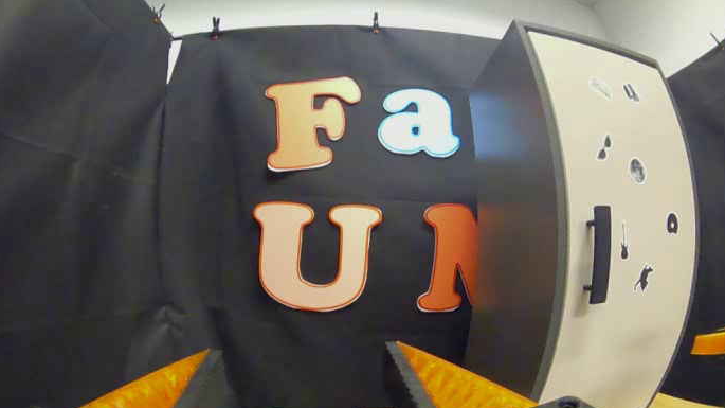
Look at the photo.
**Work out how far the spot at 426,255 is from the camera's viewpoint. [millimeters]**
~856 mm

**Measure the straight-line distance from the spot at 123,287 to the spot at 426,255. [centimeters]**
~76.6 cm

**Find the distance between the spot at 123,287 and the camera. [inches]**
~25.3 in

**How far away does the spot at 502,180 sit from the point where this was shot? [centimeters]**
~61.9 cm

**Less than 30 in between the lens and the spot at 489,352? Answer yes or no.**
Yes

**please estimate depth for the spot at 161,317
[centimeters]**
~74.9 cm

